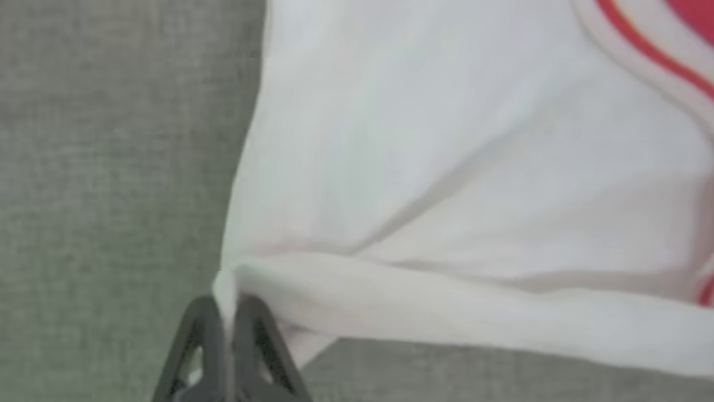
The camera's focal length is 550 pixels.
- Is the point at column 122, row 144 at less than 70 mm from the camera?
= No.
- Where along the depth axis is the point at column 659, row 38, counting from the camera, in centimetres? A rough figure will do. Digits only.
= 13
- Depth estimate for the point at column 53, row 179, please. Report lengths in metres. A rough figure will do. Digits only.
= 0.11
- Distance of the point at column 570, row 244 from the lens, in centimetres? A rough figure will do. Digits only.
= 13
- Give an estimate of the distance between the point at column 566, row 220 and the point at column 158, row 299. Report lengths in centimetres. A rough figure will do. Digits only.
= 9
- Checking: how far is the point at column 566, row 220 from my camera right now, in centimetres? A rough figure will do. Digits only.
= 13
